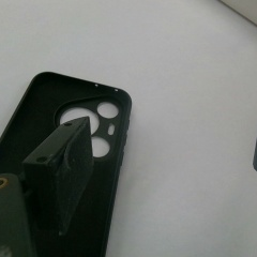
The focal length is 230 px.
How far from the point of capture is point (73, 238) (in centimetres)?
13.8

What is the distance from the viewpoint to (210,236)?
154 millimetres

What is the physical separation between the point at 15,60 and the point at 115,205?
149 mm

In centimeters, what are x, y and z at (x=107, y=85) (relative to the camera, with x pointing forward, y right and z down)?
(21.2, -1.8, -3.9)

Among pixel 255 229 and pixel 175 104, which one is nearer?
pixel 255 229

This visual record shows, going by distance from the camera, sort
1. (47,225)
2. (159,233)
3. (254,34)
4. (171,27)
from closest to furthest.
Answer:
1. (47,225)
2. (159,233)
3. (171,27)
4. (254,34)

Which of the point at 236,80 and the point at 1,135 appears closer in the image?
the point at 1,135

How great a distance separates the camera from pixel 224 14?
337 millimetres

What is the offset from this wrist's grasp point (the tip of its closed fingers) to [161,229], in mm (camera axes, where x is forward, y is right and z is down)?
(41, 1, 65)

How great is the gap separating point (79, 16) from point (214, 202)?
0.764ft

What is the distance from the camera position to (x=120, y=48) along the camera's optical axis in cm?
24.4

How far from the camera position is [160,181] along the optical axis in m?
0.170

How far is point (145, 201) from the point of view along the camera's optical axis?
0.160 meters

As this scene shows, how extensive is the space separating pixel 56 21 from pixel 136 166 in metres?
0.176

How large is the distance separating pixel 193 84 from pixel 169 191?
0.121 m

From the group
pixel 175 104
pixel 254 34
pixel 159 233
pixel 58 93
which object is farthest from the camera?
pixel 254 34

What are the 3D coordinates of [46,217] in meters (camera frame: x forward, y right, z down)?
(0.072, -0.024, 0.027)

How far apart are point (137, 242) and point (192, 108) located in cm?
12.8

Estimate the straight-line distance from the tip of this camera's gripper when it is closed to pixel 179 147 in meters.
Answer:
0.084

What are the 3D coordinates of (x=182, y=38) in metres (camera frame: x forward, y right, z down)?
(0.279, 0.066, -0.111)

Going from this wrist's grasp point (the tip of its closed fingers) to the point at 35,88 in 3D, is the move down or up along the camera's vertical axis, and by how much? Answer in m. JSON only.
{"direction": "up", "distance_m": 0.034}

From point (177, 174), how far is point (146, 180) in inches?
1.02

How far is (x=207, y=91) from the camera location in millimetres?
235

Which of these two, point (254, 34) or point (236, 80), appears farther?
point (254, 34)

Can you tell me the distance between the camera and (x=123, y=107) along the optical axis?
0.198 metres

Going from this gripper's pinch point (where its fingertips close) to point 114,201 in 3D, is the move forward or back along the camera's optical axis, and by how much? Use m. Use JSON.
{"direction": "forward", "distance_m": 0.043}

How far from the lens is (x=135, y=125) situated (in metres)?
0.194
